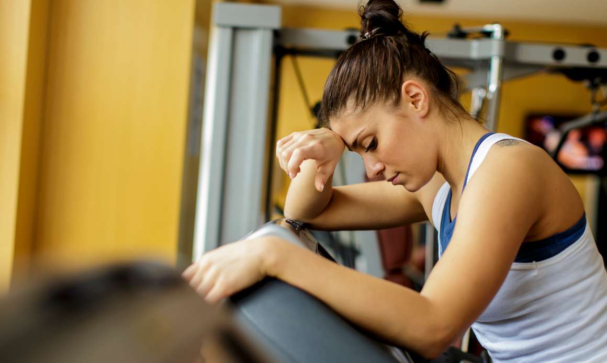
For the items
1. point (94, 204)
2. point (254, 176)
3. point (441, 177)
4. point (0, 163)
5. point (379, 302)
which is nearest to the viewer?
point (379, 302)

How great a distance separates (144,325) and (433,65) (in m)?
0.73

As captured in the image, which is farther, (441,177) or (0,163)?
(0,163)

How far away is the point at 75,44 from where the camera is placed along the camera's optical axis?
10.2 feet

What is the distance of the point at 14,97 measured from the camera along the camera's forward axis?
8.82 ft

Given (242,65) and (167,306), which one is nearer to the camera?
(167,306)

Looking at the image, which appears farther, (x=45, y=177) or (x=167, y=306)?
(x=45, y=177)

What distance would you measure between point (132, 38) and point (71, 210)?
1088mm

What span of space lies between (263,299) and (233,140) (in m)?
1.14

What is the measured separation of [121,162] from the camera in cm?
322

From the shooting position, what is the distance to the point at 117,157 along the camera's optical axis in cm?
320

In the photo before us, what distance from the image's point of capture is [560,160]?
5285 millimetres

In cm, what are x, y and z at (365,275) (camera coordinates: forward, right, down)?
(52, 6, 9)

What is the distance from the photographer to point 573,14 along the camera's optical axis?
5258 mm

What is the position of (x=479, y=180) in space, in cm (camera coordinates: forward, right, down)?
(64, 21, 0)

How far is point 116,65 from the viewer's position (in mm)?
3182

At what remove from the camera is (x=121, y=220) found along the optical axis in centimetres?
326

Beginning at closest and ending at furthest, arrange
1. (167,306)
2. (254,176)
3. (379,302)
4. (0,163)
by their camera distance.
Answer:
(167,306) < (379,302) < (254,176) < (0,163)

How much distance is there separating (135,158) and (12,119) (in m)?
0.73

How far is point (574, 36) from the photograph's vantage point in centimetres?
558

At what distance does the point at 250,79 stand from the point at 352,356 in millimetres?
1215

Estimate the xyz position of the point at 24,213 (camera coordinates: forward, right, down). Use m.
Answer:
(2.87, -1.50, 0.17)

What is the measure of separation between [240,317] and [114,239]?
3.06 meters
